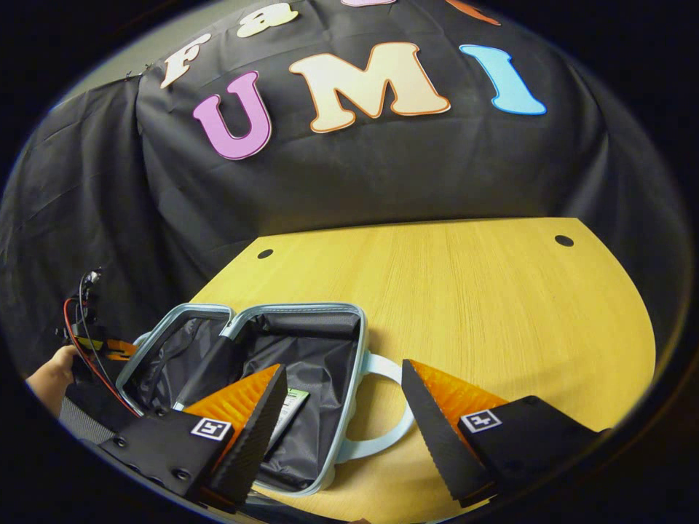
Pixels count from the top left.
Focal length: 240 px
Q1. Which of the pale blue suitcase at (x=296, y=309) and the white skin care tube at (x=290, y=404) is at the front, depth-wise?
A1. Closer: the white skin care tube

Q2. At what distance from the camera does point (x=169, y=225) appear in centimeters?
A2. Point (x=169, y=225) sits about 69 cm away.

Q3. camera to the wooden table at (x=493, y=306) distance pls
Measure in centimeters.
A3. I'd estimate 34 cm.

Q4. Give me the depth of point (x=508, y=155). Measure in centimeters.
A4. I'd estimate 46 cm.

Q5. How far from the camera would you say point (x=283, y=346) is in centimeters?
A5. Depth: 36 cm.

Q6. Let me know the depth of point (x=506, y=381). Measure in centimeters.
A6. Around 22 cm.

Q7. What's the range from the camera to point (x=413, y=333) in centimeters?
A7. It's about 33 cm away.

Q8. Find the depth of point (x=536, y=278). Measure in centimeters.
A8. Roughly 36 cm from the viewpoint.

